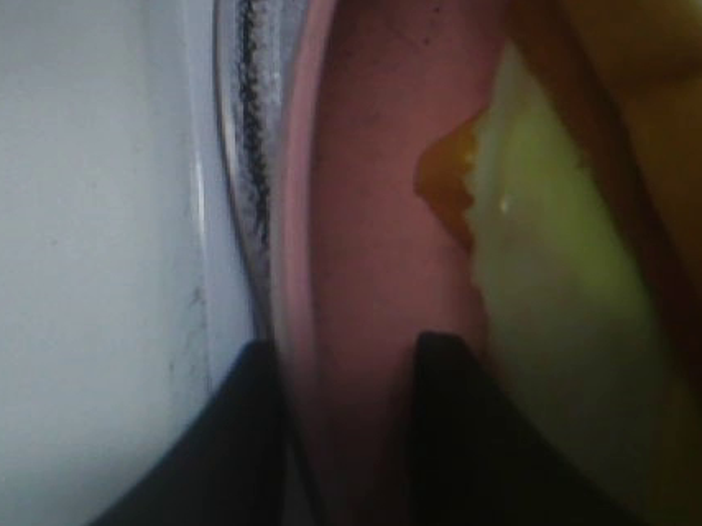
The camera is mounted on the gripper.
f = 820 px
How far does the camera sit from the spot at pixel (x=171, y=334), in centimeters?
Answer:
Looks like 16.8 centimeters.
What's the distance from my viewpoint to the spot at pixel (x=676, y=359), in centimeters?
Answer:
The camera is 13.7 centimeters from the spot at pixel (x=676, y=359).
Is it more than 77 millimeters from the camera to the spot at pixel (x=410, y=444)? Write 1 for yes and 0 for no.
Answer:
1
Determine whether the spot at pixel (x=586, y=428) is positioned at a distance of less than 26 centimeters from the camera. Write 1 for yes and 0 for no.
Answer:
1
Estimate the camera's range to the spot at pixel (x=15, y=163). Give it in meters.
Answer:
Looks like 0.160 meters.
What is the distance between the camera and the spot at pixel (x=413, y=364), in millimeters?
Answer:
Maybe 120 millimeters.
